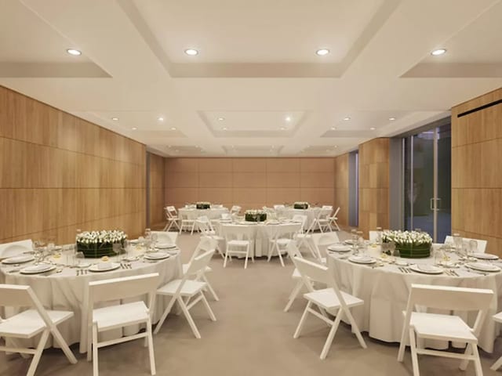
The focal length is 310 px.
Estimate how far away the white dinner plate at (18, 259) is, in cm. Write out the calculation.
Endpoints: (1, 263), (34, 256)
Actual size ~ 34.7 cm
Apparent size = sqrt((34 - 1)**2 + (263 - 256)**2) = 34 px
Distance from the camera = focal length * actual size / apparent size = 310 * 34.7 / 34 = 316.4 cm
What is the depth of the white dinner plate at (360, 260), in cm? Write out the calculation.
Endpoints: (348, 258), (376, 261)
Actual size ~ 29.6 cm
Apparent size = sqrt((376 - 348)**2 + (261 - 258)**2) = 28 px
Distance from the camera = focal length * actual size / apparent size = 310 * 29.6 / 28 = 327.7 cm
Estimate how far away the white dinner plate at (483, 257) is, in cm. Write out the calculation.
Endpoints: (471, 254), (499, 258)
Actual size ~ 30.3 cm
Apparent size = sqrt((499 - 471)**2 + (258 - 254)**2) = 28 px
Distance from the camera = focal length * actual size / apparent size = 310 * 30.3 / 28 = 335.5 cm
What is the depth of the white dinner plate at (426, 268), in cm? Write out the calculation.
Endpoints: (409, 267), (443, 270)
Actual size ~ 32.3 cm
Apparent size = sqrt((443 - 409)**2 + (270 - 267)**2) = 34 px
Distance from the camera = focal length * actual size / apparent size = 310 * 32.3 / 34 = 294.5 cm
